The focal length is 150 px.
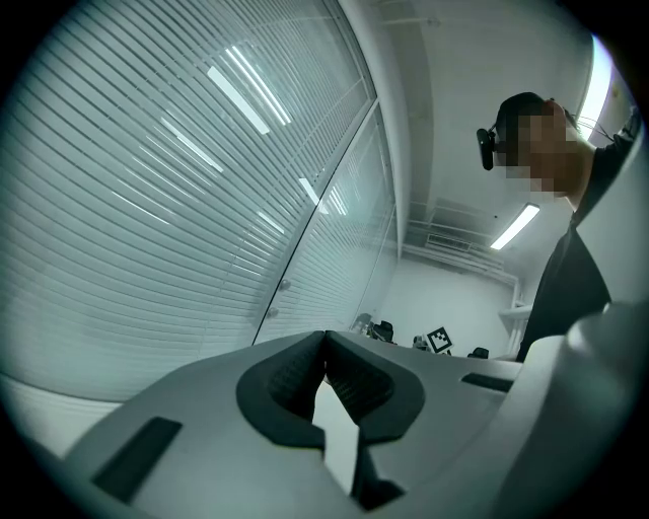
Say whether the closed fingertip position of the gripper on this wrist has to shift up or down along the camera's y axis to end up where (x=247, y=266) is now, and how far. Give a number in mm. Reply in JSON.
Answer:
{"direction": "up", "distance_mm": 30}

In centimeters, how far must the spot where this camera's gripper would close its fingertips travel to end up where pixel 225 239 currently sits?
36.0

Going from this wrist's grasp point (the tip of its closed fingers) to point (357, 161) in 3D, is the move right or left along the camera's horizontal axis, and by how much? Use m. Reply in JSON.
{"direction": "right", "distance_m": 0.176}

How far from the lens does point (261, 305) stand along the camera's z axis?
48.3 centimetres

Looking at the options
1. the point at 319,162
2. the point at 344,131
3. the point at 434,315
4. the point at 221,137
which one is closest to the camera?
the point at 221,137

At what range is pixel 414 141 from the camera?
1836 mm

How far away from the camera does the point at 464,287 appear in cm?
307.2

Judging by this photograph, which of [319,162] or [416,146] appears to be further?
[416,146]

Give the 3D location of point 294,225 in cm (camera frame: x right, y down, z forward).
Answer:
(-10.7, -11.5, 52.4)

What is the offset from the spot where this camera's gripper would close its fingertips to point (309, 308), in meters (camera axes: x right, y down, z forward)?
(-0.086, 0.207, 0.651)

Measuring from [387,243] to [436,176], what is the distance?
1.722 meters

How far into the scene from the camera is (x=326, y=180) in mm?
597

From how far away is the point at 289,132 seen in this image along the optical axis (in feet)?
1.286

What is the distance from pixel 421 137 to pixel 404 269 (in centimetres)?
302.5

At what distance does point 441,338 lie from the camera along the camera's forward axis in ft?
0.992

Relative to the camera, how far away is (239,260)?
15.37 inches

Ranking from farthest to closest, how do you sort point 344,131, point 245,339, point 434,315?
point 434,315
point 344,131
point 245,339

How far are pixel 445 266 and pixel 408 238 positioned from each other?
1266 mm

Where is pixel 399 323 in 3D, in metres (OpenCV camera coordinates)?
(1.847, 1.645, 3.432)

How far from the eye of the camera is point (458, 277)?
320.2 cm

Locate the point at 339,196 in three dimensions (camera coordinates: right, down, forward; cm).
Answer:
(7.0, -30.6, 71.9)

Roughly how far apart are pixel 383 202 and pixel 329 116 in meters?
1.042

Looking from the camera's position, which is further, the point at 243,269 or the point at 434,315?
the point at 434,315

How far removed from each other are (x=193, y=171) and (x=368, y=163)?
3.250 ft

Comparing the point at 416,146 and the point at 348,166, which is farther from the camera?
the point at 416,146

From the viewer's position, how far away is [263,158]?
0.359 m

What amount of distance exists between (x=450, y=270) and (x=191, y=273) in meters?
4.707
